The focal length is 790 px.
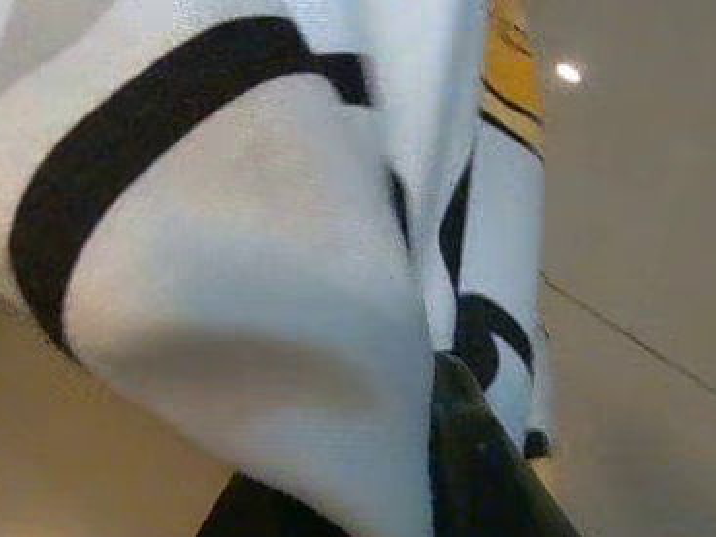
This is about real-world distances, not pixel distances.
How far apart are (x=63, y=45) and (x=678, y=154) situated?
86.8 centimetres

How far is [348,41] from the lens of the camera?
0.091 meters

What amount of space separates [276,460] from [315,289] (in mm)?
14

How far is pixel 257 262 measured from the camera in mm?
63

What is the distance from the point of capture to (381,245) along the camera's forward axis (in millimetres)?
67

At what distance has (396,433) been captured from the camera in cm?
6.2

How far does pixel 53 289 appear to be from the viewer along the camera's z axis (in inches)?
2.58

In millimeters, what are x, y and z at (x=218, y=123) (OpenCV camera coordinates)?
(-12, -12, 68)

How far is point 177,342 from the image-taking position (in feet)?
0.200

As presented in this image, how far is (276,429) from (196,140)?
0.026m

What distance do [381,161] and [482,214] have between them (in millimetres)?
47

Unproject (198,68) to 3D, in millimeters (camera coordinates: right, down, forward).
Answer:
(-14, -18, 69)

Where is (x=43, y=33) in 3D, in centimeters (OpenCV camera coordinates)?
(-2.9, -2.2, 7.1)

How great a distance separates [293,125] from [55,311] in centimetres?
2.6

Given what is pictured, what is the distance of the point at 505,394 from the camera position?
4.40 inches

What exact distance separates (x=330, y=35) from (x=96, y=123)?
3.3cm

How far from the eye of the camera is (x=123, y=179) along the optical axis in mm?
66

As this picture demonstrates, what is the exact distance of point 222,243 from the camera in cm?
6.3
